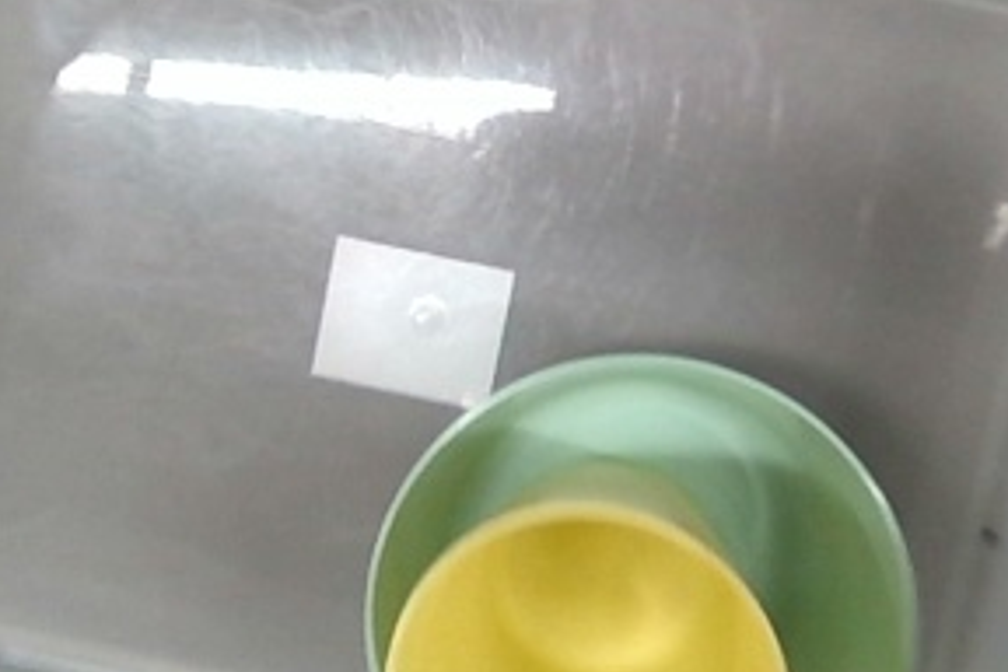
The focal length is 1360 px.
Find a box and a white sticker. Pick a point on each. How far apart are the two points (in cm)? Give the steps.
Box: at (82, 71), depth ≈ 33.9 cm
White sticker: at (411, 316), depth ≈ 34.2 cm
Offset across the image ≈ 10.3 cm
Depth offset = 34.2 - 33.9 = 0.3 cm
Total distance = √(offset across the image² + depth offset²) = √(10.3² + 0.3²) = 10.3 cm
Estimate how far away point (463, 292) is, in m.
0.34
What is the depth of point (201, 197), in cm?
34.1
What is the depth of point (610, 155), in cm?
33.7
